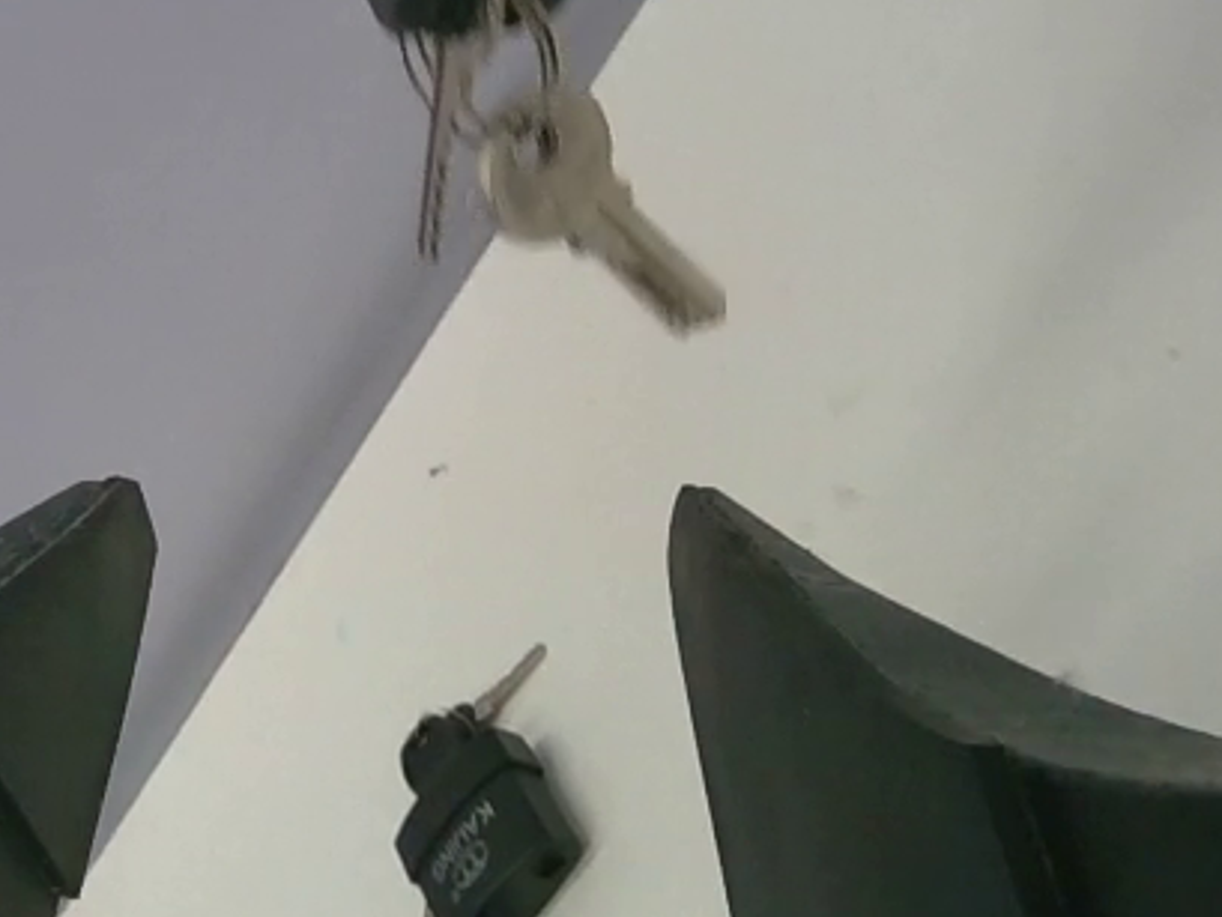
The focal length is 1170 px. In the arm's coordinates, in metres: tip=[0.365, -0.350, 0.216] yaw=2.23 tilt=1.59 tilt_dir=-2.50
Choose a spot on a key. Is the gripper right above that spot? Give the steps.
Key: pixel (551, 180)
Where the gripper would land: (1134, 851)
Error right in the image ≈ 0.040 m (measured in the arm's xy plane; from this camera angle, the point appears left of the landing spot)
Error up in the image ≈ 0.017 m
Image right, in the arm's axes = (cos(yaw), sin(yaw)) = (cos(2.23), sin(2.23)) = (-0.612, 0.790)
Image up, in the arm's axes = (-sin(yaw), cos(yaw)) = (-0.790, -0.612)
Move = error right × image right + error up × image up = 0.040 × (-0.612, 0.790) + 0.017 × (-0.790, -0.612) = (-0.038, 0.021) m
New position = tip + move = (0.365, -0.350) + (-0.038, 0.021) = (0.327, -0.329) m
Distance to move = √((-0.038)² + 0.021²) = 0.043 m
Lined up (within 0.02 m)? 0.043 ≥ 0.02, so no
